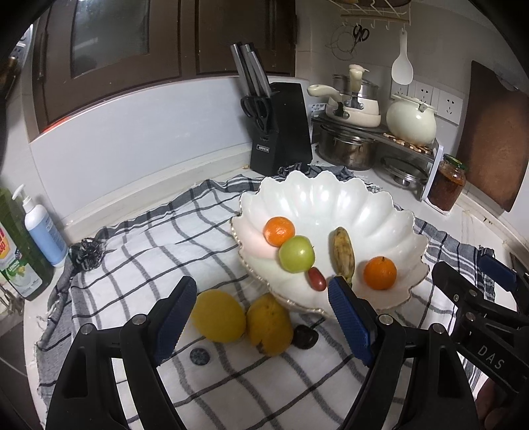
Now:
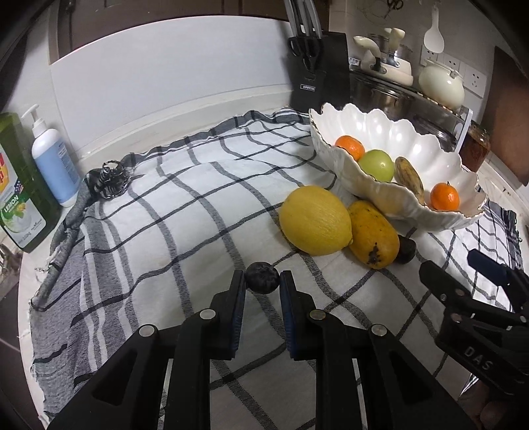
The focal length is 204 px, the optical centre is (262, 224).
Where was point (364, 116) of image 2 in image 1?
[310, 183]
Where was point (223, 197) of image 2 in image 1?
[165, 282]
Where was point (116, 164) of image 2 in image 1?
[91, 241]
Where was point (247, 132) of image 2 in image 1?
[197, 209]
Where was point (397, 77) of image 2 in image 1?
[361, 120]
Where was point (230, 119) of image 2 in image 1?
[186, 192]
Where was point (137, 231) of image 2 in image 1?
[107, 303]
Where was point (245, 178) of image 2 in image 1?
[185, 263]
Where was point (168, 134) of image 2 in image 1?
[134, 206]
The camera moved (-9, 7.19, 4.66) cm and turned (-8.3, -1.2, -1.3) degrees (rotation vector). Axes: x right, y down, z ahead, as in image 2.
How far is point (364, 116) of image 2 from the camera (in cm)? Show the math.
Match in image 1: (310, 183)
Lens distortion: too large to triangulate
Depth ≈ 30.2 cm
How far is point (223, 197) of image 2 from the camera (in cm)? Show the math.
Match in image 1: (165, 282)
Lens distortion: too large to triangulate
Depth ≈ 22.7 cm
